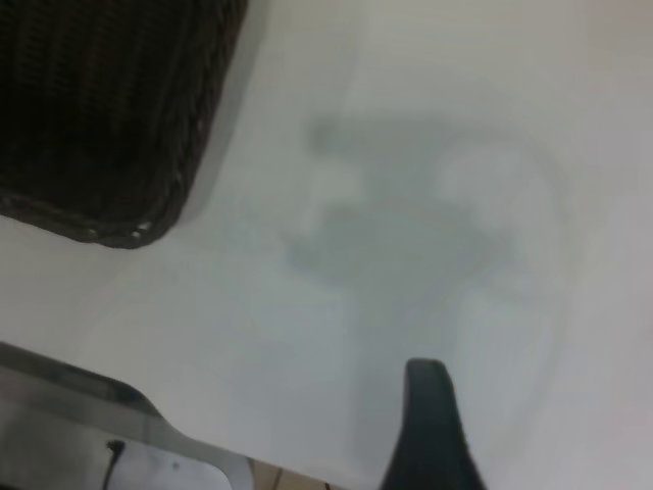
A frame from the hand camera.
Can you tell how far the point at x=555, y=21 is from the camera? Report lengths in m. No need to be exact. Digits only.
0.43
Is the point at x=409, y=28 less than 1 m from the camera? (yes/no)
Yes
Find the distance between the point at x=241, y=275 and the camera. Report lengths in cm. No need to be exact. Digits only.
45
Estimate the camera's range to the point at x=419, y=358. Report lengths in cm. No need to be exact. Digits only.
46
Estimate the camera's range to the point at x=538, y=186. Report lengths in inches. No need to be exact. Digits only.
18
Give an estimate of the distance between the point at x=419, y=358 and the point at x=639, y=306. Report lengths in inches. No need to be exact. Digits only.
7
